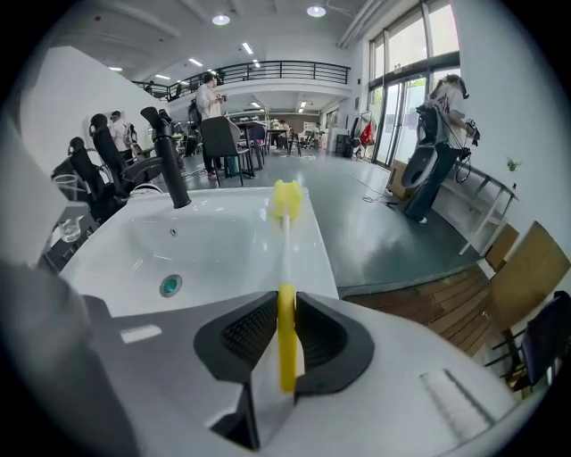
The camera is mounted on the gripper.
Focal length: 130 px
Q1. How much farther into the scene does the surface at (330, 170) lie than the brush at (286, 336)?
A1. 2346 mm

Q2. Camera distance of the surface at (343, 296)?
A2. 633 mm

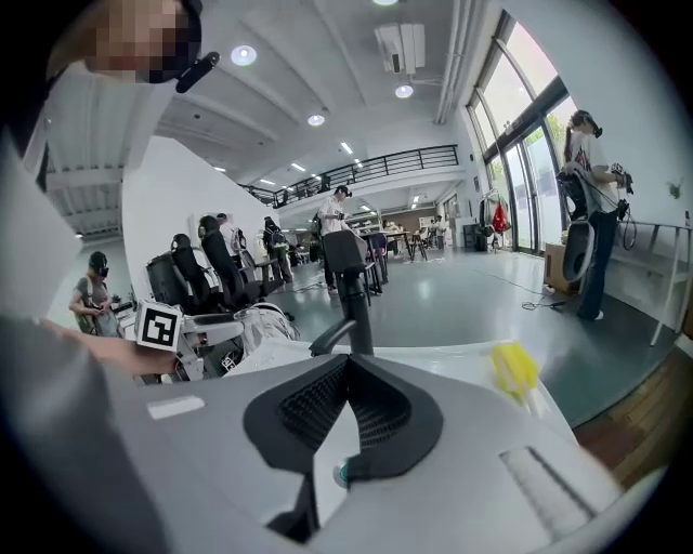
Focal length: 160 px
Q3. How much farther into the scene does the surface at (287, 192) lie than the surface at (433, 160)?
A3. 2362 mm

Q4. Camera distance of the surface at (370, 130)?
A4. 4804 mm

